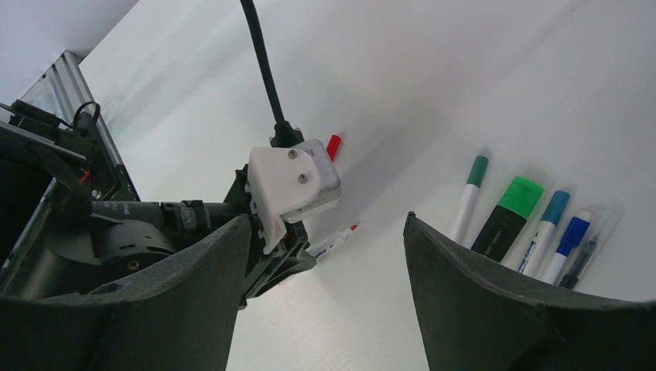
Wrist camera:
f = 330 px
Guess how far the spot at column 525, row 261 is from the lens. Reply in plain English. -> The camera is separated from the spot at column 525, row 261 by 10.9in.
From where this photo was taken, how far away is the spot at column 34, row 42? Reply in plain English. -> The range from the camera to the spot at column 34, row 42 is 25.6in.
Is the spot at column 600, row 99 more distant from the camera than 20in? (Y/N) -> N
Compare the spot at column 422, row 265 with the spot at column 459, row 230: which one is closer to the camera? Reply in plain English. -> In the depth comparison of the spot at column 422, row 265 and the spot at column 459, row 230, the closer one is the spot at column 422, row 265.
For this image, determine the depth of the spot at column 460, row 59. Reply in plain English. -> In camera coordinates, the spot at column 460, row 59 has a depth of 14.2in.
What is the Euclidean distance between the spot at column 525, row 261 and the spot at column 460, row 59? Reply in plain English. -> The estimated distance from the spot at column 460, row 59 to the spot at column 525, row 261 is 8.6in.
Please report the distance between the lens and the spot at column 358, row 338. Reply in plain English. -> Measured from the camera, the spot at column 358, row 338 is 12.6in away.
